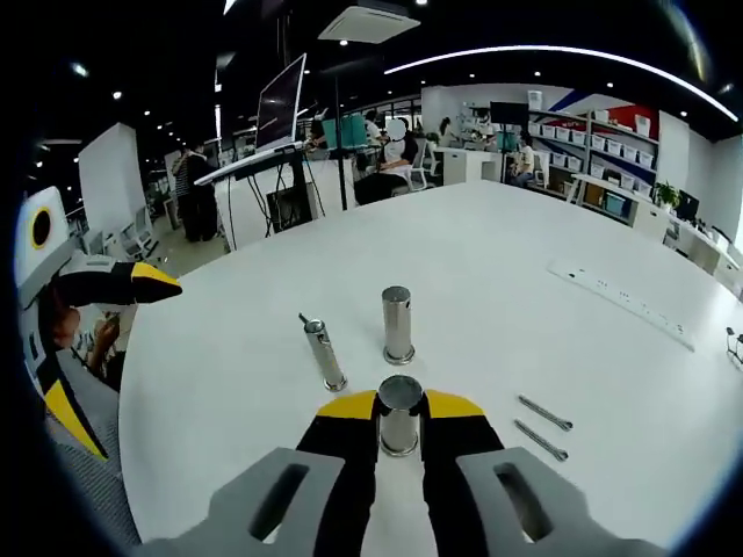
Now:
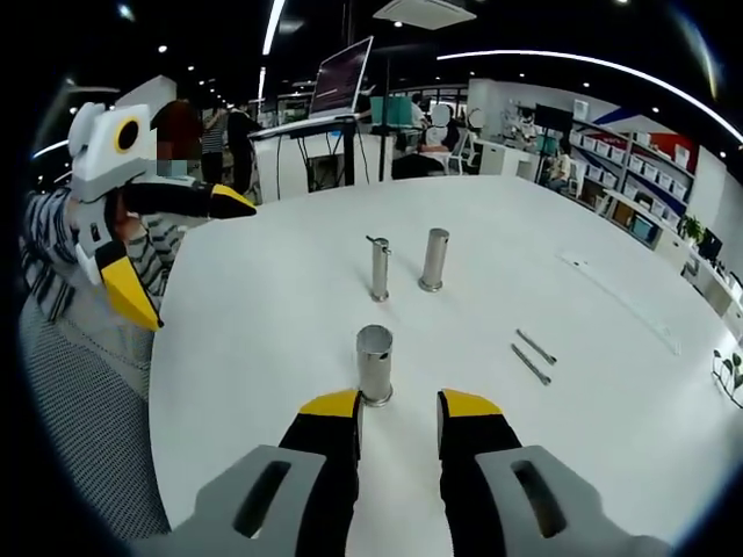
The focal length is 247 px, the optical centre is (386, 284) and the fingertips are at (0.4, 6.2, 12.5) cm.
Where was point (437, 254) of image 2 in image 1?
[400, 320]
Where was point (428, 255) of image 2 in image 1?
[389, 321]
